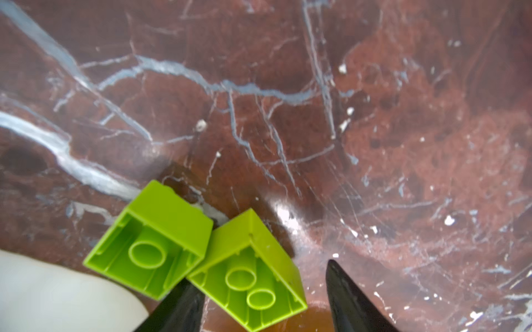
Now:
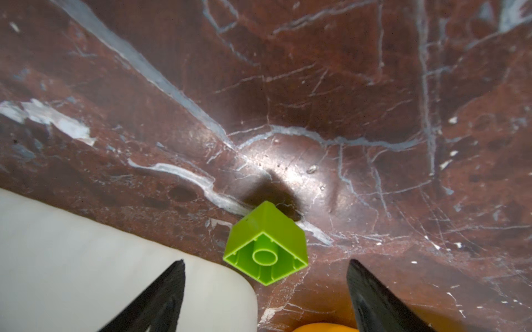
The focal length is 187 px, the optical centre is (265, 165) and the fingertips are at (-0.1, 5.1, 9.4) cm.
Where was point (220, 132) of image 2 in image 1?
[68, 62]
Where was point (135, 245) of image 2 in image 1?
out of view
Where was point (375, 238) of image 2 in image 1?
[290, 225]
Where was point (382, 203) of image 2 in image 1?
[289, 176]
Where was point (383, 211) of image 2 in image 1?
[291, 187]
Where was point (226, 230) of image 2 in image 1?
[100, 220]
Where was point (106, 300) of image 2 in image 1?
out of view
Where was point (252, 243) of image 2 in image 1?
[120, 231]
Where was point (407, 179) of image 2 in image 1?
[310, 144]
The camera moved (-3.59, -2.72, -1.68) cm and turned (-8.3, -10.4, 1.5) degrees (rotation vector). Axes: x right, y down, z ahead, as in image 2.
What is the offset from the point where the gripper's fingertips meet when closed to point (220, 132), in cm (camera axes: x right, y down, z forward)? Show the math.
In image 1: (68, 62)
Lens distortion: small
Corrected for the turn = (68, 62) rotated by (8.3, 10.4, -1.5) degrees = (114, 48)
Disparity in x = 114 - 220 = -106 px
Pixels from centre = 114 - 265 = -151 px
Depth = (focal length · move right - pixels from centre · move ahead) / disparity = (187 · (-3.59) - (-151) · (-1.68)) / (-106) = (-671.33 - 253.68) / (-106) = -925.01 / (-106) = 8.7 cm
Right of the camera = (x - centre x) · depth / focal length = (220 - 265) · 8.7 / 187 = -2.1 cm
Down from the camera = (y - centre y) · depth / focal length = (132 - 165) · 8.7 / 187 = -1.5 cm
Offset = (right, down, depth) - fingertips = (-2.1, -1.5, 8.7) - (-0.1, 5.1, 9.4) = (-2.0, -6.6, -0.7) cm
Would the fingertips close on that exact spot? no
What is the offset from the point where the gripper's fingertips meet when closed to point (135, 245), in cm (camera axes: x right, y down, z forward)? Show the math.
In image 1: out of view, so can't triangulate
Depth ≈ 12.0 cm
Right of the camera ≈ -8.3 cm
Down from the camera ≈ 4.9 cm
Offset = (right, down, depth) - fingertips = (-8.3, 4.9, 12.0) - (-0.1, 5.1, 9.4) = (-8.2, -0.2, 2.6) cm
Would the fingertips close on that exact spot? no
